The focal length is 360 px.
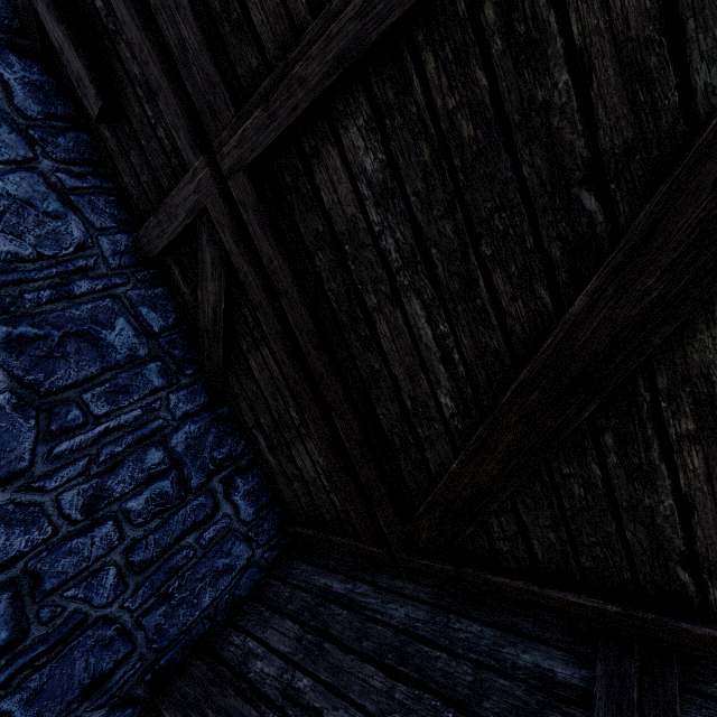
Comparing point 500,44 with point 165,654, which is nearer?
point 500,44

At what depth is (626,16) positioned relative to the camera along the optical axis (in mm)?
1014

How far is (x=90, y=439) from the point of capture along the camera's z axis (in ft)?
8.41

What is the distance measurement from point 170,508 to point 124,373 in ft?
3.70

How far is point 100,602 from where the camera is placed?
8.07ft

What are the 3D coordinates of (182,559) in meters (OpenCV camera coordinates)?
(-1.41, 1.61, 2.87)

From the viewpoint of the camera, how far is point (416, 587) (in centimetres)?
258

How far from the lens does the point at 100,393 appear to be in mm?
2650

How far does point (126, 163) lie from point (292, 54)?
1.89 meters

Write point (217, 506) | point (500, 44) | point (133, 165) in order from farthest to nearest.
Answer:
point (217, 506), point (133, 165), point (500, 44)

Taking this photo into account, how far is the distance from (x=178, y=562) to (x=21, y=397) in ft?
5.43

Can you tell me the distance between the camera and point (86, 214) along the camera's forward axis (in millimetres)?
2771

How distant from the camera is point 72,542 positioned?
2.40m

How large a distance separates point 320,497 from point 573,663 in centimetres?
190

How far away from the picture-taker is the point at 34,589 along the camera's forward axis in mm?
2238

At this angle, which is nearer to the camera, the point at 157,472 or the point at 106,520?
the point at 106,520

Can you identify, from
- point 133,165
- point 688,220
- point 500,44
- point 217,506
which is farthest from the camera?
point 217,506

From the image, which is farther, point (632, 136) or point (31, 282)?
point (31, 282)

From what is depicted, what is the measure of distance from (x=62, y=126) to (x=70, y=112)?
0.49 feet

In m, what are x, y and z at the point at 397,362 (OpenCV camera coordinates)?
(0.21, 0.02, 1.99)

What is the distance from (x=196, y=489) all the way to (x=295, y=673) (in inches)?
59.9

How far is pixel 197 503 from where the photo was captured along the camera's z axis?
3027 millimetres

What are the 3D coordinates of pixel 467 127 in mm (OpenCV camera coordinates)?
(409, -867, 1344)
